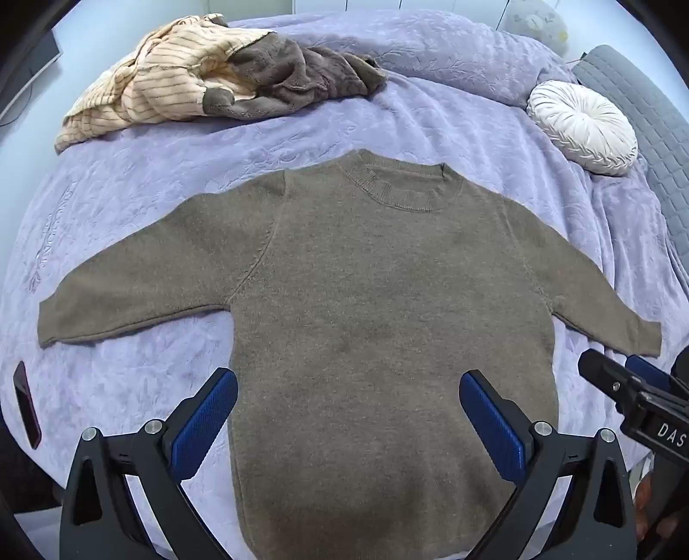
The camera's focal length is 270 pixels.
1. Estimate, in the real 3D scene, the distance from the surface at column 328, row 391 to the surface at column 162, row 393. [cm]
roughly 19.1 cm
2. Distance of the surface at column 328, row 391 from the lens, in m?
Maybe 0.249 m.
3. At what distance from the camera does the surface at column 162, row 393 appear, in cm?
That's 22.9 cm.
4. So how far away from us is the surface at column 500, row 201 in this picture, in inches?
Its depth is about 13.8 in.
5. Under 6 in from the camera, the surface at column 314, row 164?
no
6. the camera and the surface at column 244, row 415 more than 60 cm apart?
no
